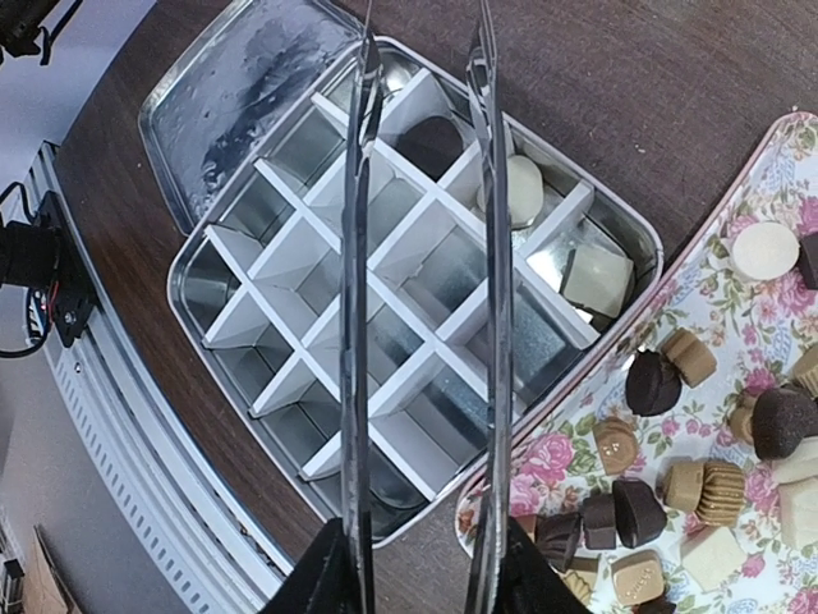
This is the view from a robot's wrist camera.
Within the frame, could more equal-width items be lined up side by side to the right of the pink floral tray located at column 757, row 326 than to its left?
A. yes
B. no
B

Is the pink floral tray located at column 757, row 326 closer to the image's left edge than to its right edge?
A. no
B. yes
A

